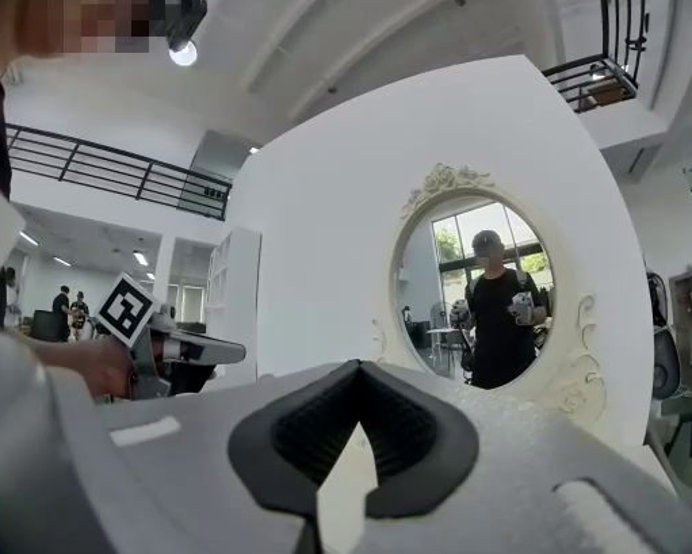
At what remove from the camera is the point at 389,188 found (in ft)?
2.295

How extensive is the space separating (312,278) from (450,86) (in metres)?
1.025

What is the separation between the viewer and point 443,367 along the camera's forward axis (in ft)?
1.663

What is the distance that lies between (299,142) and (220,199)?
2959 mm

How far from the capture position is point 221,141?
12.534ft

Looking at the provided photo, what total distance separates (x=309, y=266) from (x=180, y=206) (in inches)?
144.20

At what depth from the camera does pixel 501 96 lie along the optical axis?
410 mm

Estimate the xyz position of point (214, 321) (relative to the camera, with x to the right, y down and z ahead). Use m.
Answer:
(-1.301, 0.449, 1.850)

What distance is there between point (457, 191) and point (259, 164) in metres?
2.520

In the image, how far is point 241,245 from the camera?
1568 mm

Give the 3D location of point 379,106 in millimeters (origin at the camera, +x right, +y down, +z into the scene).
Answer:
(153, -823, 801)

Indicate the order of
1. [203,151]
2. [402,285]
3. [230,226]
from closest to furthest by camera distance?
[402,285]
[230,226]
[203,151]

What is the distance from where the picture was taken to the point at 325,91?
3.701m

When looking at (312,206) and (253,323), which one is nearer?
(312,206)

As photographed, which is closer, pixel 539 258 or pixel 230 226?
pixel 539 258

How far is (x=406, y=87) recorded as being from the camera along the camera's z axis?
692 millimetres

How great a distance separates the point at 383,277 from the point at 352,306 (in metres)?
0.182

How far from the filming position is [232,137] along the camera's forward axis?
383.6 cm

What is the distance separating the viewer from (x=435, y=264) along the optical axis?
22.14 inches

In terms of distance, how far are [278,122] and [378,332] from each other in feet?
19.160

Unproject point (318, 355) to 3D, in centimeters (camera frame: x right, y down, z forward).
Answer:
(-12.5, 35.7, 90.5)

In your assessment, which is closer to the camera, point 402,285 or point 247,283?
point 402,285

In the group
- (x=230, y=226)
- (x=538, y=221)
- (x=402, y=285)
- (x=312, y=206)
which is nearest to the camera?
(x=538, y=221)
